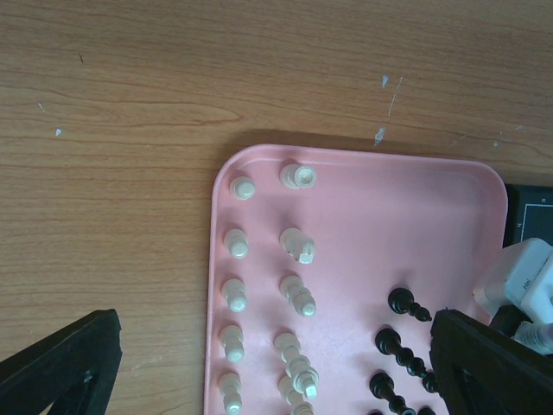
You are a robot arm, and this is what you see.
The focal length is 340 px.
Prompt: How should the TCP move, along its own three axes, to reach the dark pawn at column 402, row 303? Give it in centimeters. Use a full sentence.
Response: In gripper coordinates, the offset from the fingertips to the dark pawn at column 402, row 303 is 9 centimeters to the right, 10 centimeters down and 12 centimeters forward.

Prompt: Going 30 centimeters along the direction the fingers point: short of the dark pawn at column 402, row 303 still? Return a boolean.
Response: false

